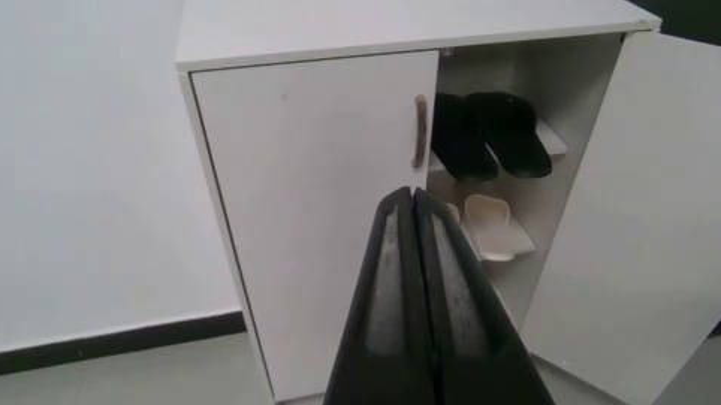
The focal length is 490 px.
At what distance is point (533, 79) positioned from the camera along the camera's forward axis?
906 mm

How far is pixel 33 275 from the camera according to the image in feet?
3.39

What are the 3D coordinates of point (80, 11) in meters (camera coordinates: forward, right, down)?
(0.756, -0.420, -0.287)

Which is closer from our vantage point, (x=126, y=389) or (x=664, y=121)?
(x=664, y=121)

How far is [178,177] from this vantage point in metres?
0.96

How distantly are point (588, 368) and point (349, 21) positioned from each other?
0.83 meters

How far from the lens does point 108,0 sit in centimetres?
75.5

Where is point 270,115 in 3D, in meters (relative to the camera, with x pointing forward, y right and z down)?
(0.566, -0.102, -0.098)

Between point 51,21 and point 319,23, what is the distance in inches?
17.93

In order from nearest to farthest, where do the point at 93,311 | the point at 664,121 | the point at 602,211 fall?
the point at 664,121, the point at 602,211, the point at 93,311

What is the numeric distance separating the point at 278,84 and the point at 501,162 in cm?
39.9

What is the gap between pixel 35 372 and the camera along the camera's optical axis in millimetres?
1190

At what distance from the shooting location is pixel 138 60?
812 millimetres

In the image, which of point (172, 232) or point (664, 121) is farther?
point (172, 232)

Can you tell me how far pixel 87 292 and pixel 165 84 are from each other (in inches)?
21.65

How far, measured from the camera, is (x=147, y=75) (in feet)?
2.72

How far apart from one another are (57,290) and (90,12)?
627 millimetres

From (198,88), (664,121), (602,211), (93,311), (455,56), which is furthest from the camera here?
(93,311)

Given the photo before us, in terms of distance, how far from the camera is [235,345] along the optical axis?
1248mm

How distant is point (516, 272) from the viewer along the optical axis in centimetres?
105.3

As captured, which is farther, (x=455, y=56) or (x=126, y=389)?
(x=126, y=389)

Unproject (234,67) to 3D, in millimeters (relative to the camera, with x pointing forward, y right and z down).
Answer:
(524, -132, -140)

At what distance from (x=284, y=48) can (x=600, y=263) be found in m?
0.64
